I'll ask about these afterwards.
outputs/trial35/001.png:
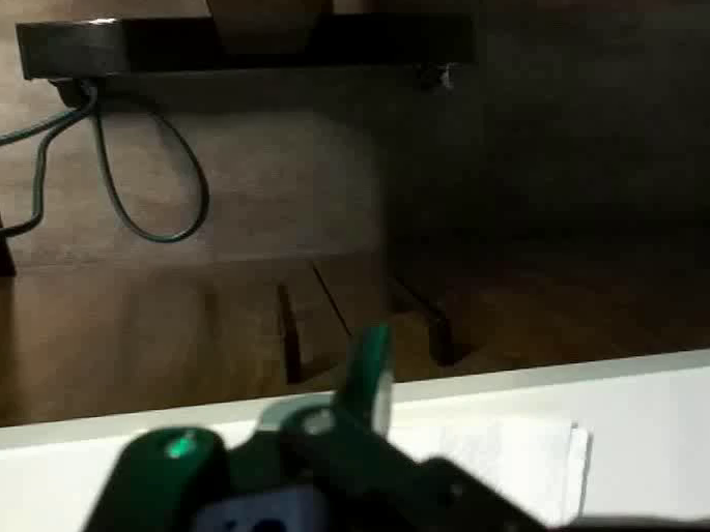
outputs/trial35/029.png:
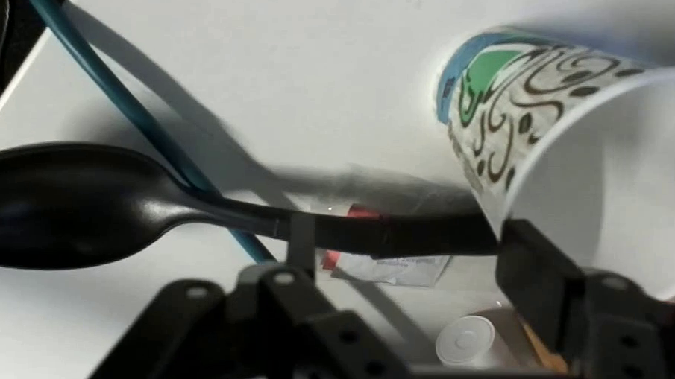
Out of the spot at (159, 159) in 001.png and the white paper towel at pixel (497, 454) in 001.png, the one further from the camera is the spot at (159, 159) in 001.png.
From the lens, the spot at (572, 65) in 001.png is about 1.32 metres away.
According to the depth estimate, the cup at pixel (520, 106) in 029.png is 0.18 metres from the camera.
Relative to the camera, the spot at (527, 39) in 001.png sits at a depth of 1.30 metres.
